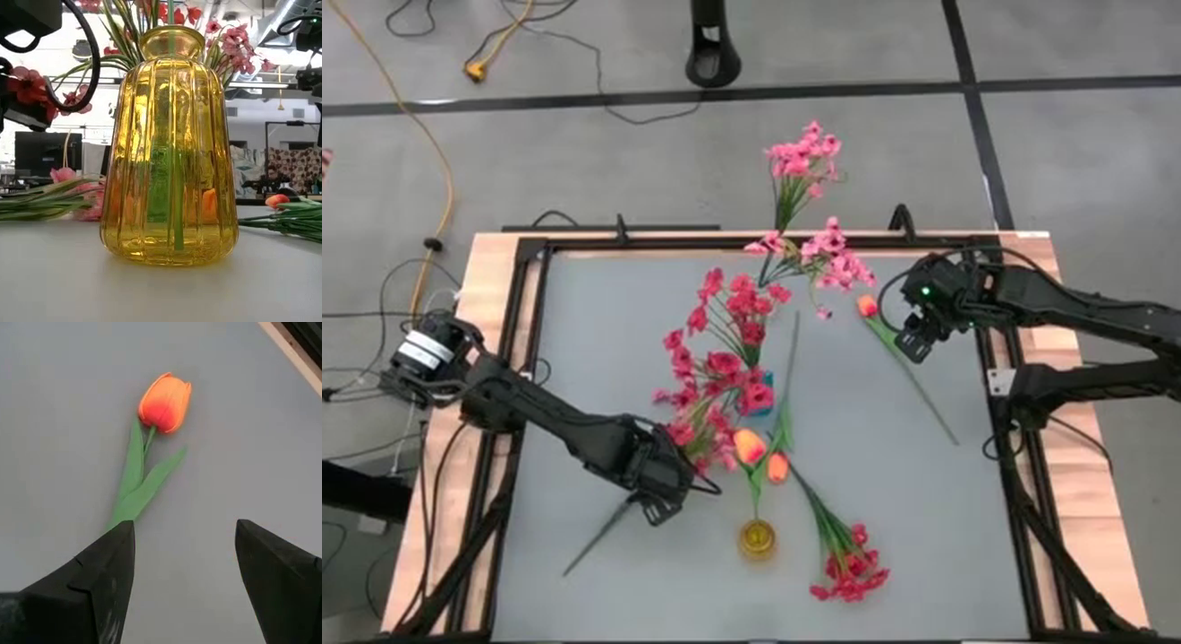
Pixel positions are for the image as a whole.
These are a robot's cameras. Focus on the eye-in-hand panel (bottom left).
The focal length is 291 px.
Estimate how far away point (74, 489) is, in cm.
21.6
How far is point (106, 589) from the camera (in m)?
0.067
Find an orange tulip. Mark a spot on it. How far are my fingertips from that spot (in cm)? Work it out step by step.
Where the fingertips would meet: at (186, 533), depth ≈ 10.9 cm
Orange tulip: at (164, 402), depth ≈ 21.2 cm
Ahead = object depth − fingertip depth = 21.2 − 10.9 = 10.3 cm
Right of the fingertips ≈ -0.6 cm
Down from the fingertips ≈ -7.8 cm
Distance = √(ahead² + right² + down²) = √(10.3² + (-0.6)² + (-7.8)²) = 12.9 cm
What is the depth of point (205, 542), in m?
0.223
